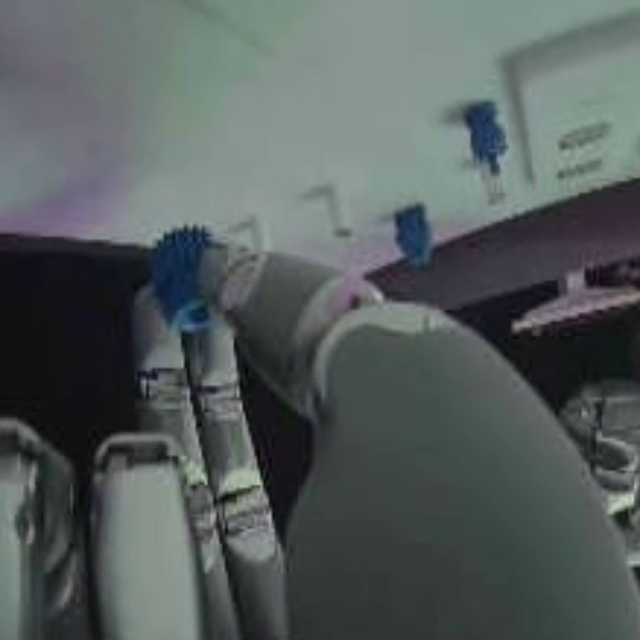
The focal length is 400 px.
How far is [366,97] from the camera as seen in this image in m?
0.125

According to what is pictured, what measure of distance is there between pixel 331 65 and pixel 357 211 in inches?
4.25

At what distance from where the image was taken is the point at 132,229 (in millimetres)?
163

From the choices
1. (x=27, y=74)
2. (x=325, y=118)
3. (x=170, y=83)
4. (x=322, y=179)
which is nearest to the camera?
(x=27, y=74)

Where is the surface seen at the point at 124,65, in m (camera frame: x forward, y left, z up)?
(0.084, 0.046, 0.052)

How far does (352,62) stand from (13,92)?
0.290ft

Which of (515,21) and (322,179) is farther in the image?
(322,179)

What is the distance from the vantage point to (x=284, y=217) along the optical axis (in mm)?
199

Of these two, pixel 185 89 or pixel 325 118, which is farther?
pixel 325 118

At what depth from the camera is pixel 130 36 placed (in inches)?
3.03

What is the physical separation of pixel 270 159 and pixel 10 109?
9.0 cm

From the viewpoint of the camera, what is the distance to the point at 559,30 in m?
0.101

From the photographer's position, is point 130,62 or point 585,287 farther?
point 585,287

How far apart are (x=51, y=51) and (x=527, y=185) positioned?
0.225 m

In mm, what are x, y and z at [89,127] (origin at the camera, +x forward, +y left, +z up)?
(98, 64, 47)

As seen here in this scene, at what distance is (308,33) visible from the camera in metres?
0.094

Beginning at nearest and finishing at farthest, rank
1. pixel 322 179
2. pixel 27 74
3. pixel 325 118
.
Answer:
pixel 27 74
pixel 325 118
pixel 322 179

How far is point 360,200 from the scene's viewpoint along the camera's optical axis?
20.2 cm

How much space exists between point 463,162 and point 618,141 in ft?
0.259

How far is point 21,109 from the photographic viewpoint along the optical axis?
0.263ft

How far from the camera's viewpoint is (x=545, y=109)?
0.420 ft

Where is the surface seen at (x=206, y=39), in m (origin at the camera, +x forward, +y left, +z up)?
(0.086, 0.026, 0.055)
